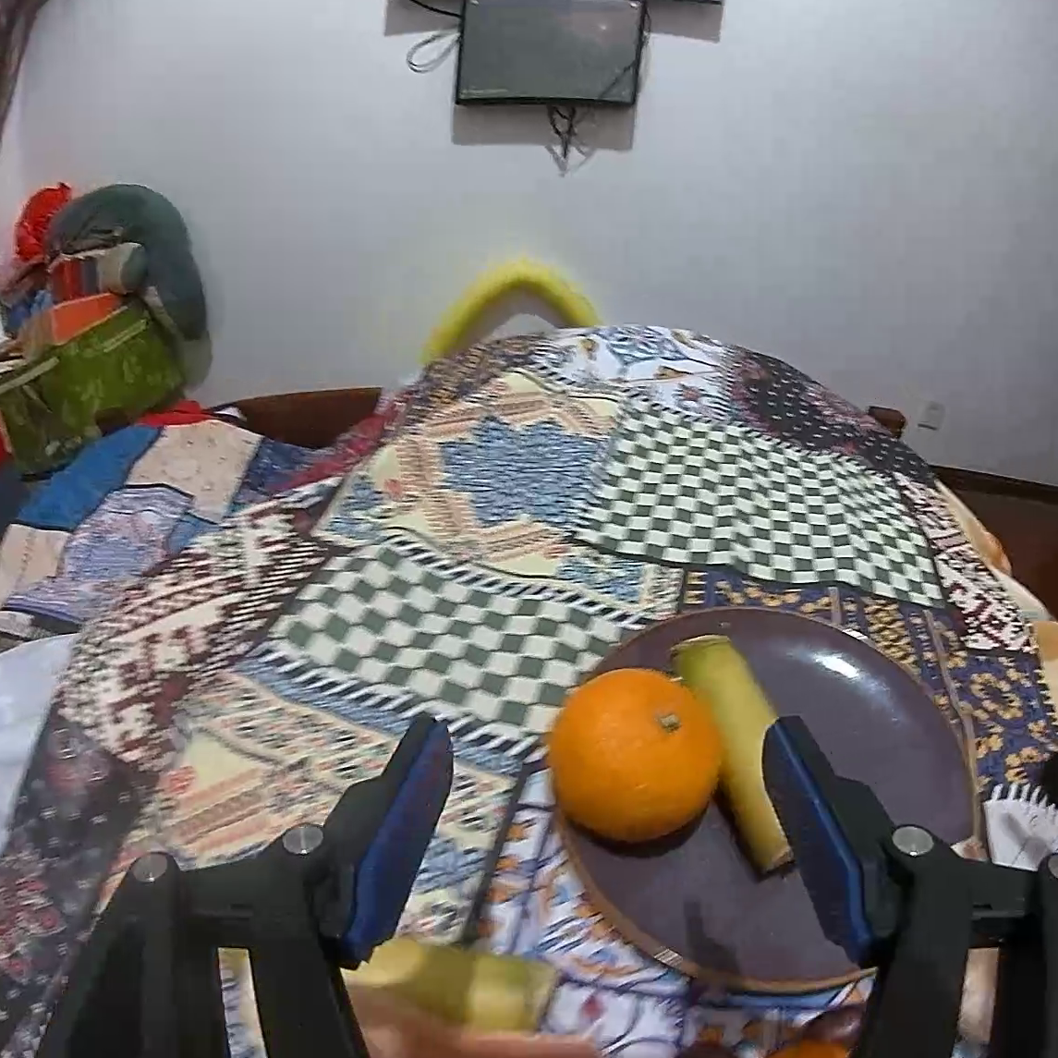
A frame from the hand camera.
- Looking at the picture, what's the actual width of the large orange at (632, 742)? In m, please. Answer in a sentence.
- The real width of the large orange at (632, 742) is roughly 0.063 metres.
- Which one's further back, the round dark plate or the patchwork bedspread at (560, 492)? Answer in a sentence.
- Checking the round dark plate against the patchwork bedspread, the farther from the camera turns out to be the patchwork bedspread.
